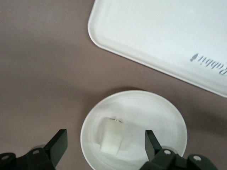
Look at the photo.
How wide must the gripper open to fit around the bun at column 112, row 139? 0.035 metres.
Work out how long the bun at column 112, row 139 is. 0.064 metres.
